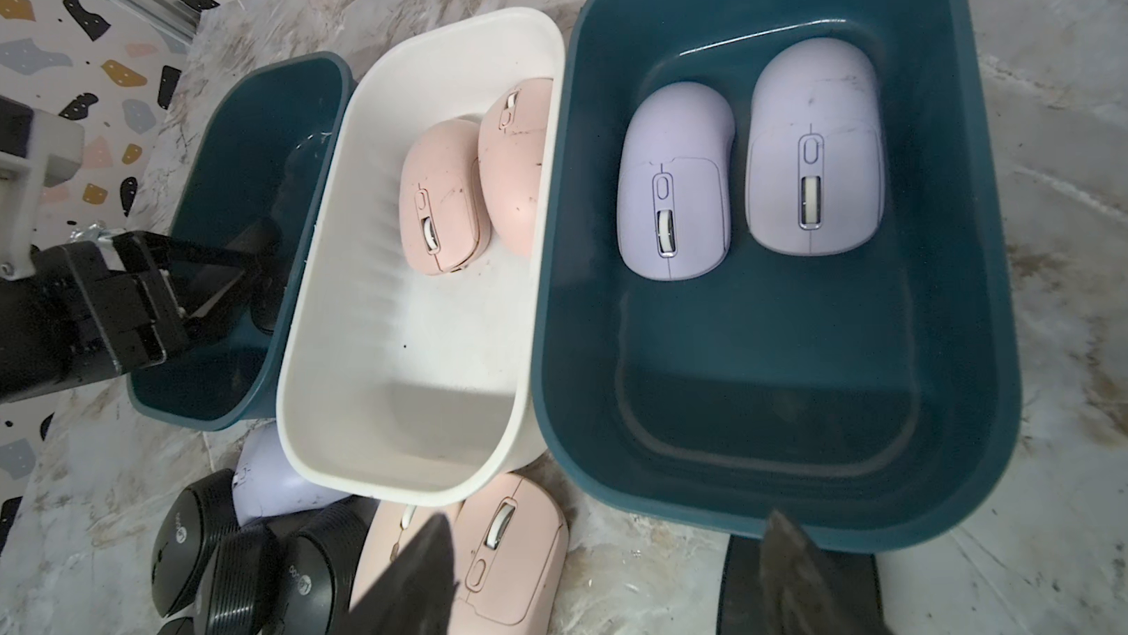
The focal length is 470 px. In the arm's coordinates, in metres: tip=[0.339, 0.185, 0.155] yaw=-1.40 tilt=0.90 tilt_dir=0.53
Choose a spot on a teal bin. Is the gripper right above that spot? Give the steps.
Teal bin: pixel (807, 386)
Going straight down, the gripper lands at: (699, 510)
Offset right in the image ≈ 0.037 m
Offset up in the image ≈ 0.044 m
Image right, in the arm's axes = (cos(yaw), sin(yaw)) = (cos(-1.40), sin(-1.40)) = (0.170, -0.985)
Image up, in the arm's axes = (-sin(yaw), cos(yaw)) = (0.985, 0.170)
Move = offset right * image right + offset up * image up = 0.037 * (0.170, -0.985) + 0.044 * (0.985, 0.170) = (0.050, -0.029) m
Target = tip + move = (0.339, 0.185) + (0.050, -0.029) = (0.389, 0.156) m
Distance to move = sqrt(0.050^2 + (-0.029)^2) = 0.058 m
Lined up (within 0.02 m)? 0.058 >= 0.02, so no
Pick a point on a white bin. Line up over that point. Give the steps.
White bin: pixel (403, 403)
Going straight down, the gripper lands at: (699, 510)
Offset right in the image ≈ -0.204 m
Offset up in the image ≈ 0.044 m
Image right, in the arm's axes = (cos(yaw), sin(yaw)) = (cos(-1.40), sin(-1.40)) = (0.170, -0.985)
Image up, in the arm's axes = (-sin(yaw), cos(yaw)) = (0.985, 0.170)
Move = offset right * image right + offset up * image up = -0.204 * (0.170, -0.985) + 0.044 * (0.985, 0.170) = (0.009, 0.208) m
Target = tip + move = (0.339, 0.185) + (0.009, 0.208) = (0.348, 0.393) m
Distance to move = sqrt(0.009^2 + 0.208^2) = 0.208 m
Lined up before moving (within 0.02 m)? 0.208 >= 0.02, so no
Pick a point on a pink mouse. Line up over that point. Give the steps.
Pink mouse: pixel (445, 217)
Going straight down, the gripper lands at: (699, 510)
Offset right in the image ≈ -0.156 m
Offset up in the image ≈ 0.144 m
Image right, in the arm's axes = (cos(yaw), sin(yaw)) = (cos(-1.40), sin(-1.40)) = (0.170, -0.985)
Image up, in the arm's axes = (-sin(yaw), cos(yaw)) = (0.985, 0.170)
Move = offset right * image right + offset up * image up = -0.156 * (0.170, -0.985) + 0.144 * (0.985, 0.170) = (0.115, 0.178) m
Target = tip + move = (0.339, 0.185) + (0.115, 0.178) = (0.454, 0.363) m
Distance to move = sqrt(0.115^2 + 0.178^2) = 0.212 m
Lined up before moving (within 0.02 m)? 0.212 >= 0.02, so no
